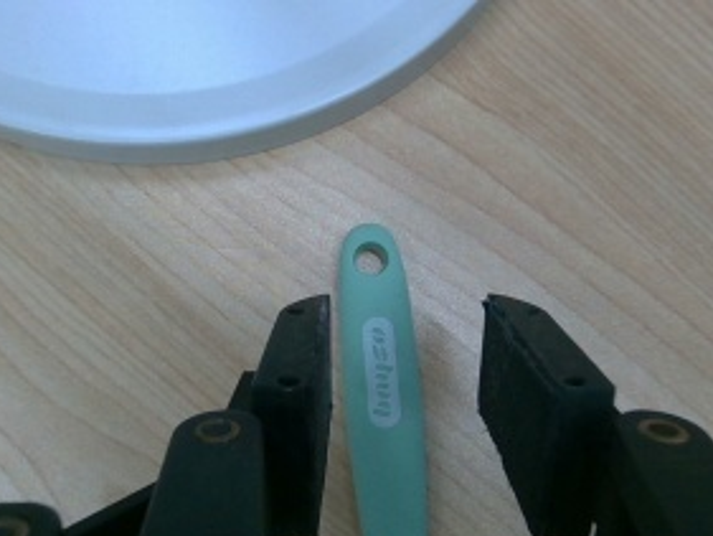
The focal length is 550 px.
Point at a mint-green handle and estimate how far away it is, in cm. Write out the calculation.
Pixel: (379, 361)
Endpoints: (348, 420), (421, 414)
Size in the image = sqrt((421 - 348)**2 + (420 - 414)**2) = 73 px
Real size ~ 1.7 cm
Distance from the camera = focal length * real size / size in the image = 550 * 1.7 / 73 = 12.8 cm
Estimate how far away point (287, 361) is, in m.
0.08
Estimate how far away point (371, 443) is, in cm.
12.4
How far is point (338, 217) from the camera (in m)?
0.14
